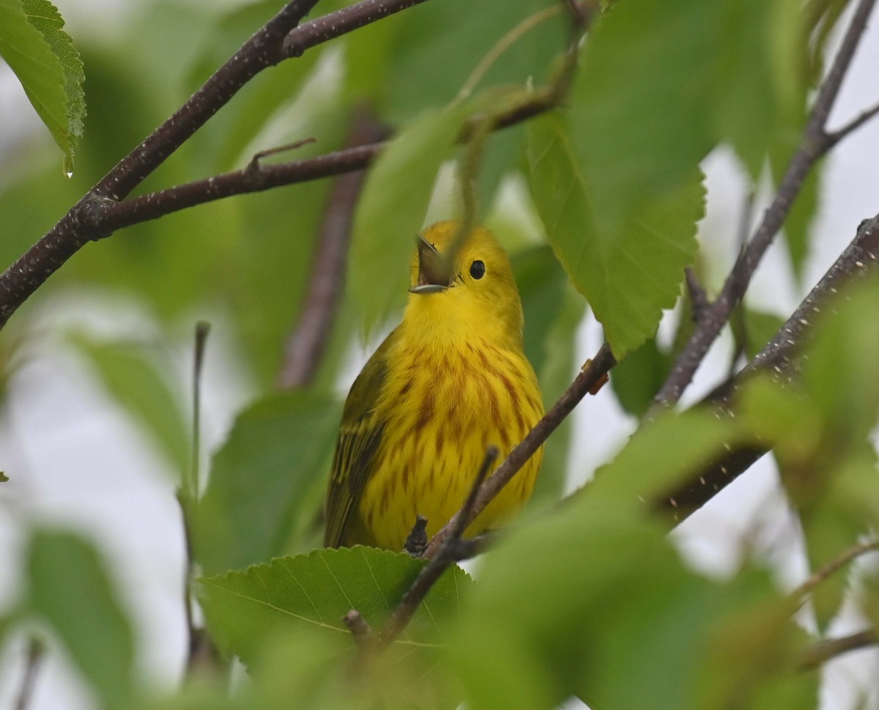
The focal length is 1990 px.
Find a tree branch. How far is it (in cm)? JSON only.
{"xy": [329, 268], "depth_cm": 73.0}
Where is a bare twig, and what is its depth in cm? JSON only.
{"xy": [190, 503], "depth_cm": 48.2}
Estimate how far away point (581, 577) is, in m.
0.327
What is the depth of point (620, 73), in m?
0.348
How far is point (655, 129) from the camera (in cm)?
34.6
